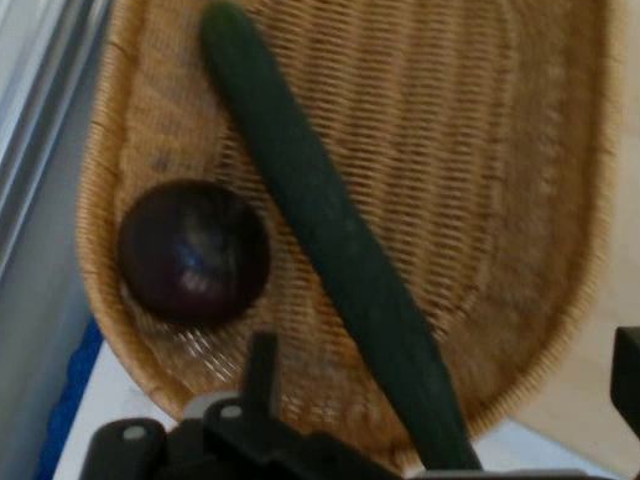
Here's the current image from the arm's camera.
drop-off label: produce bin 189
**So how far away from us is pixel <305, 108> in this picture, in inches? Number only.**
17.5

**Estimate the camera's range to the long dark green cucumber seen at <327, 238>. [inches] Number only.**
14.5

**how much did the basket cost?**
Can't tell from the photo.

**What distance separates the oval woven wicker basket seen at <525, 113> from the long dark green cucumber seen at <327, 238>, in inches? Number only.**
5.4

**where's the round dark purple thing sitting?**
It's in the wicker basket, to the left of the long green vegetable.

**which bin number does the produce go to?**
Bin 189.

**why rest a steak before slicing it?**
Resting lets the juices settle so less runs out when you cut it.

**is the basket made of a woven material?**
Yes, it's woven.

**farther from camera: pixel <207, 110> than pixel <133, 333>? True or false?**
true

